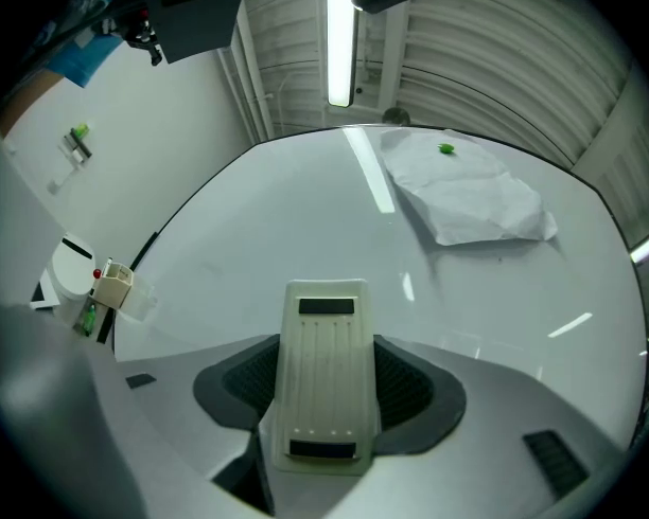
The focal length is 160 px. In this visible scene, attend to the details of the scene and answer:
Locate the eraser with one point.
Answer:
[70, 153]

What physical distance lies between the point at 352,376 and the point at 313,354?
2.4 cm

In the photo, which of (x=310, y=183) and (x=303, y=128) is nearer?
(x=310, y=183)

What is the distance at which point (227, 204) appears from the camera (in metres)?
0.31

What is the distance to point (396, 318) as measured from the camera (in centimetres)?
10.7

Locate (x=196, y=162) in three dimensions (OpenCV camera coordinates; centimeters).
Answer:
(-144.1, -107.8, 135.7)

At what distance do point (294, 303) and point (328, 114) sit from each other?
5.894ft

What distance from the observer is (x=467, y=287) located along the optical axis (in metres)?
0.10

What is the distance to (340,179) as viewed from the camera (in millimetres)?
226

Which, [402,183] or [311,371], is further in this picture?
[402,183]

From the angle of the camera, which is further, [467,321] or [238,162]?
[238,162]

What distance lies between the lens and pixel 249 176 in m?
0.37

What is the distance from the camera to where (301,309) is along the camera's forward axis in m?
0.09

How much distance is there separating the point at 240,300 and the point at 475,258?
0.23m

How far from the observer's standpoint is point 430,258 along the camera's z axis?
0.12m

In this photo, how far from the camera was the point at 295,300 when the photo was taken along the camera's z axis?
0.10m

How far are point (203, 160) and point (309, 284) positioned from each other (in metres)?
2.23

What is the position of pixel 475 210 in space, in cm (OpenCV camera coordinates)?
(15.6, -5.0, 12.4)
